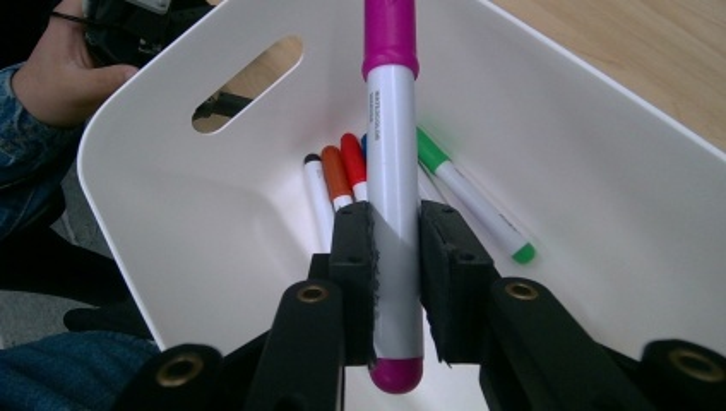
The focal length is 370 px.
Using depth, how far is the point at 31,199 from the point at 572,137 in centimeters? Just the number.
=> 44.7
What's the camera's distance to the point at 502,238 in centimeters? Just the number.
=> 24.7
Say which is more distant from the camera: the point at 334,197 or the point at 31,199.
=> point at 31,199
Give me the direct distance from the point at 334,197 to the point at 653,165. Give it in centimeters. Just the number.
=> 18.9
